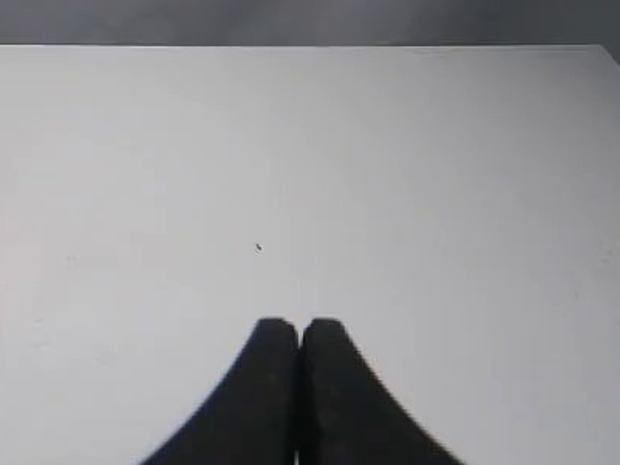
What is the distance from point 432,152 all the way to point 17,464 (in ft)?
1.069

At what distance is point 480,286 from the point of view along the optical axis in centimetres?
41.2

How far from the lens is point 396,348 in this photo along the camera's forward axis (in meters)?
0.375

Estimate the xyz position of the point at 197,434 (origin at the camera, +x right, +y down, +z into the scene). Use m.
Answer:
(-0.012, 0.021, 0.081)

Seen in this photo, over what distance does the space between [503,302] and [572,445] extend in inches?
3.51

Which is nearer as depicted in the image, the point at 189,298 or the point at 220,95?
the point at 189,298

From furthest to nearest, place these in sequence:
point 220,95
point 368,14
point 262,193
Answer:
point 368,14
point 220,95
point 262,193

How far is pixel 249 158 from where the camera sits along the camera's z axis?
0.509 m

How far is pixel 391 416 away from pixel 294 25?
32.74 inches

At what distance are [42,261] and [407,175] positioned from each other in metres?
0.231

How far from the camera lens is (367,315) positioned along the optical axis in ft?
1.286

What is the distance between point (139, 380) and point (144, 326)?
35 mm

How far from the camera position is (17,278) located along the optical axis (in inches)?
16.05

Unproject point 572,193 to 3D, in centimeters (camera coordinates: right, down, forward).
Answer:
(16.5, -2.5, 48.4)

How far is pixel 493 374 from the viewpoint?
0.363 metres

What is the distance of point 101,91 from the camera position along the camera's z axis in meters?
0.583

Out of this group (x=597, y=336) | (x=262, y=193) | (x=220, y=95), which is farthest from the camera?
(x=220, y=95)

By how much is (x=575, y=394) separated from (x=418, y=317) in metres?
0.081

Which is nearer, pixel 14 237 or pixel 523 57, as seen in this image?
pixel 14 237

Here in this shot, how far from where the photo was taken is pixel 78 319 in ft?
1.263

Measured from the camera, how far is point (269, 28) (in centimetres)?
87.6

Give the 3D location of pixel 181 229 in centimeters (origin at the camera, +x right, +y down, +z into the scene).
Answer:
(-7.5, -0.2, 44.6)

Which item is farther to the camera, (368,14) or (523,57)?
(368,14)
